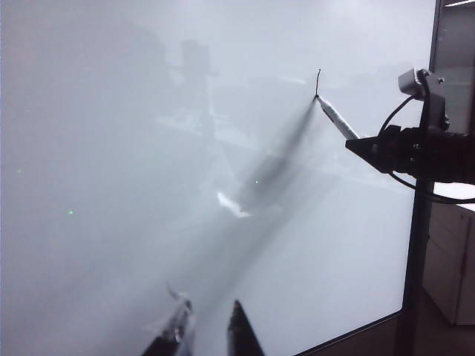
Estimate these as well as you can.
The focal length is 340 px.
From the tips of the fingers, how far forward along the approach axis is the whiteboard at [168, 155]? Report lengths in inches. About 13.3 inches.
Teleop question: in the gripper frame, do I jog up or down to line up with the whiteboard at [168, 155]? Down.
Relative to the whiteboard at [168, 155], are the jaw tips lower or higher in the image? Lower.
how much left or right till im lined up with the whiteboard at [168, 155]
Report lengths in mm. Left: 93 millimeters.
